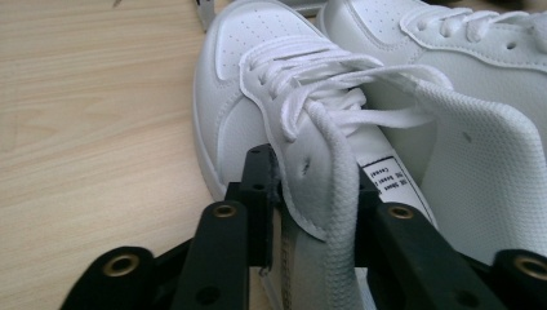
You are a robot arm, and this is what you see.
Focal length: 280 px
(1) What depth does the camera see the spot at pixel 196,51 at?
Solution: The spot at pixel 196,51 lies at roughly 24.3 cm from the camera.
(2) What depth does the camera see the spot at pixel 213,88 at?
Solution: The spot at pixel 213,88 lies at roughly 15.0 cm from the camera.
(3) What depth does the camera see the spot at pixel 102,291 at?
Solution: The spot at pixel 102,291 lies at roughly 5.2 cm from the camera.
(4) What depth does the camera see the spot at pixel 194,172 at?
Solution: The spot at pixel 194,172 lies at roughly 18.2 cm from the camera.
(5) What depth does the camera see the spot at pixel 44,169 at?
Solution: The spot at pixel 44,169 lies at roughly 17.4 cm from the camera.
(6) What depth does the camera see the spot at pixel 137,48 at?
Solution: The spot at pixel 137,48 lies at roughly 23.9 cm from the camera.
